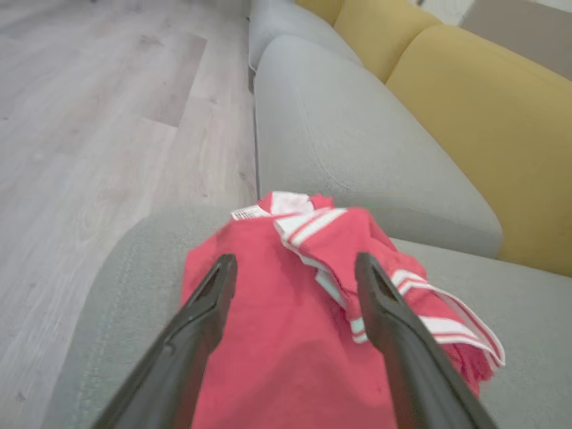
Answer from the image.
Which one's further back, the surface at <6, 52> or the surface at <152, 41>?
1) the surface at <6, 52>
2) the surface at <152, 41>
2
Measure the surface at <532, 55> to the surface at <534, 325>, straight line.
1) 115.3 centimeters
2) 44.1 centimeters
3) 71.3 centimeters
1
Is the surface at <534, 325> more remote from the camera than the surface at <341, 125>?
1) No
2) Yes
1
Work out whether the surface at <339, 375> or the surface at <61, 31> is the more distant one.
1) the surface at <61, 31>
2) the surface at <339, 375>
1
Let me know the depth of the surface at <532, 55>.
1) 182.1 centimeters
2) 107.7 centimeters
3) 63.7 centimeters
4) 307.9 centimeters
2
